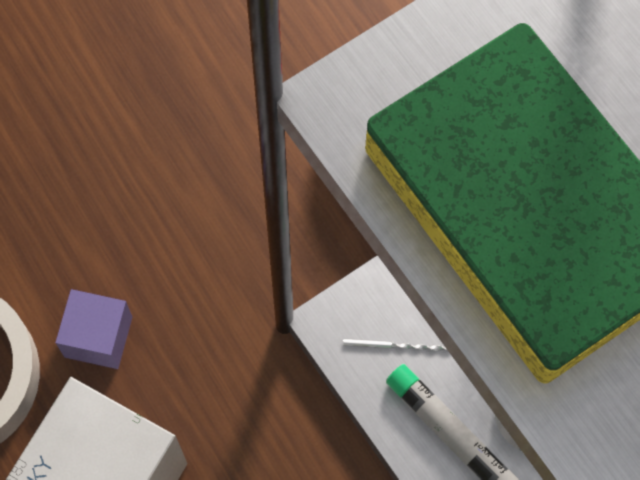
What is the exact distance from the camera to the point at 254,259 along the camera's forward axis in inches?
34.62

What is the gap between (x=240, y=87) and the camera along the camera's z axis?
91.6 cm

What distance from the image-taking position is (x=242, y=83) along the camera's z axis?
917 millimetres

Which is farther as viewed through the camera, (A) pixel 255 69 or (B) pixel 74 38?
(B) pixel 74 38

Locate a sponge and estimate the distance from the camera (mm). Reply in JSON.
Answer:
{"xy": [521, 196], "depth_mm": 522}

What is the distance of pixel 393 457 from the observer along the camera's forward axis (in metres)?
0.824

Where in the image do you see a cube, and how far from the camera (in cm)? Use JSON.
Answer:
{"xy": [94, 329], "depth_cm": 83.2}

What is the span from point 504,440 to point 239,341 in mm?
162

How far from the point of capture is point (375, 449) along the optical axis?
833mm

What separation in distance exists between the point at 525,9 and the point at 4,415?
1.315 feet

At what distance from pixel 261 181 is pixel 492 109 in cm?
37.5

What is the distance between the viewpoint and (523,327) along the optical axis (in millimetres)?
506

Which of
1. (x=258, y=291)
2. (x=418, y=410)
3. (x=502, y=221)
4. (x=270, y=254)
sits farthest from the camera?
(x=258, y=291)

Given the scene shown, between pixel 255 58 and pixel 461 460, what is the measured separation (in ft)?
1.173

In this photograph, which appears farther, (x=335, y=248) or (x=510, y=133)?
(x=335, y=248)

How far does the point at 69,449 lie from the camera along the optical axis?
2.502ft

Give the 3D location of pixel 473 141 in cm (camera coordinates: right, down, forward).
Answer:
(5.4, -3.5, 52.9)

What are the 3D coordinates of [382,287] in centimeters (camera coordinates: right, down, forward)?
(3.6, 2.7, 85.6)

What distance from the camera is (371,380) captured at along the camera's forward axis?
2.749 ft
